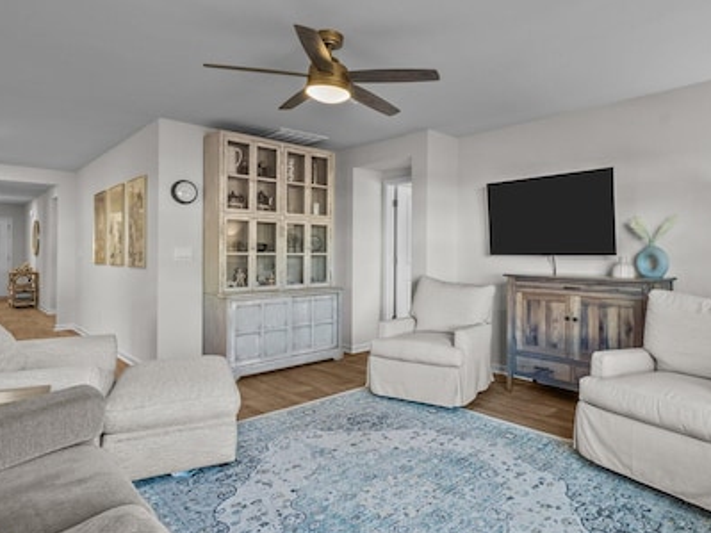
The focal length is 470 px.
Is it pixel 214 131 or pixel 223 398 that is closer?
pixel 223 398

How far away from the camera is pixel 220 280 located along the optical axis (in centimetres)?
456

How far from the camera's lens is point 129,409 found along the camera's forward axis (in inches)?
96.1

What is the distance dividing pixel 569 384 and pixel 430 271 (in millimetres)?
1707

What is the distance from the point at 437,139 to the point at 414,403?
8.53ft

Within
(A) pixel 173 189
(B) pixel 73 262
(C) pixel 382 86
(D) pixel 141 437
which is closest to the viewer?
(D) pixel 141 437

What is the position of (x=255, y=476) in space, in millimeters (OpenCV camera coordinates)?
(-486, 1065, 2520)

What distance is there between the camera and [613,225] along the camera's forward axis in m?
3.50

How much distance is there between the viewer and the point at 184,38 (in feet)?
9.16

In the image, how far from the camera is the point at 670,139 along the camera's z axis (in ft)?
10.6

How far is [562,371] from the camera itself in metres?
3.50

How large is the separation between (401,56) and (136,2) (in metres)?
1.41

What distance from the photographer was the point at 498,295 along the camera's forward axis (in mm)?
4464

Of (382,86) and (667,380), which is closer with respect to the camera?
(667,380)

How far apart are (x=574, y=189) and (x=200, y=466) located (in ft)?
10.9

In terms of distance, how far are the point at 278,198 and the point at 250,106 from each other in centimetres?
109

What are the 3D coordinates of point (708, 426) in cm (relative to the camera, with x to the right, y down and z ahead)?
(156, 71, 190)

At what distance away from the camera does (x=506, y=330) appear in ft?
13.9

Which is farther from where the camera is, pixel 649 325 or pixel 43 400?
pixel 649 325

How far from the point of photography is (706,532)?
182 cm

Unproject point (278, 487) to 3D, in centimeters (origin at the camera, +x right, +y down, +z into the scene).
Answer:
(-35, 107, 239)

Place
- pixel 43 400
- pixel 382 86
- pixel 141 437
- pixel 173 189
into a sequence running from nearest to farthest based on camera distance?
1. pixel 43 400
2. pixel 141 437
3. pixel 382 86
4. pixel 173 189

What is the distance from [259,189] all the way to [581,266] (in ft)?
10.5
